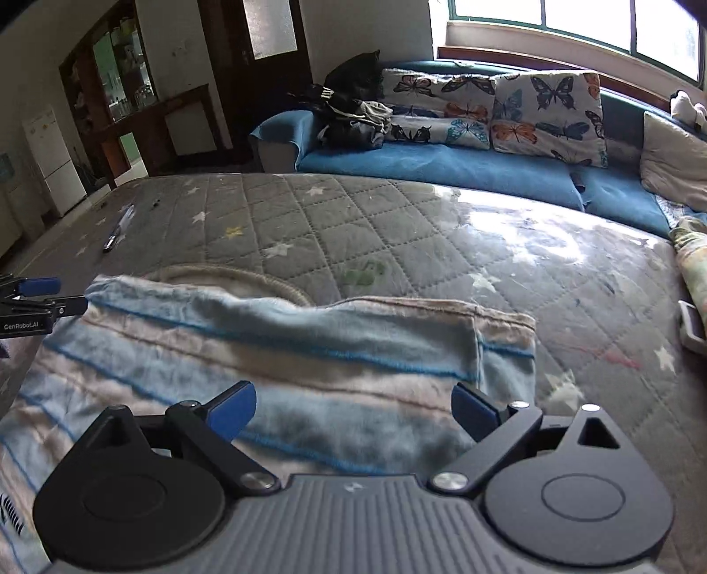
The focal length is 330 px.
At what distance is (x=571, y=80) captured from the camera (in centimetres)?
98.7

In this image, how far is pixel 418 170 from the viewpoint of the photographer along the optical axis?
111.7 centimetres

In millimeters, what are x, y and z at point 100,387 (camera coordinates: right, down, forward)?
(-199, 65, 195)

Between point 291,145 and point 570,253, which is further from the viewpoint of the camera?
point 291,145

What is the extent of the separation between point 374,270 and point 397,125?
136.6 cm

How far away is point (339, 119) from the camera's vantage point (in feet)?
4.123

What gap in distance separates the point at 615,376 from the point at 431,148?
1.327 m

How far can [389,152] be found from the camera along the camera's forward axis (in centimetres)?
125.1

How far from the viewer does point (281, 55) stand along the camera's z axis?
1815 millimetres

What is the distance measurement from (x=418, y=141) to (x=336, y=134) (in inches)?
14.55

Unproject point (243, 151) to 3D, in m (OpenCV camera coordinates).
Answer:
(-0.904, -1.265, 2.390)

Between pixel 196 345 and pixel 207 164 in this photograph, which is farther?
pixel 207 164

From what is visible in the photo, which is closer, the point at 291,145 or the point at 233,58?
the point at 291,145

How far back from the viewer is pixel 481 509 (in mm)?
49

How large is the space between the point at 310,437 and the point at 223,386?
69 millimetres

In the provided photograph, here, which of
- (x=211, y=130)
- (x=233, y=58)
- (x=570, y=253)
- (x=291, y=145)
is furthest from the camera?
(x=211, y=130)

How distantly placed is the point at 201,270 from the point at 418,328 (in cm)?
21.1

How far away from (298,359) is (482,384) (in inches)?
4.27

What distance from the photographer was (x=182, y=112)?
7.326 feet

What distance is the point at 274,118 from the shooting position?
4.024ft

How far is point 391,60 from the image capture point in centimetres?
147.4

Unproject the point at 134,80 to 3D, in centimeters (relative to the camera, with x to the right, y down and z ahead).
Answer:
(-231.0, -236.7, 225.0)

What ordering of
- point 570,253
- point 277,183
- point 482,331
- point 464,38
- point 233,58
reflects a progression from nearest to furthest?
point 482,331 → point 570,253 → point 277,183 → point 464,38 → point 233,58
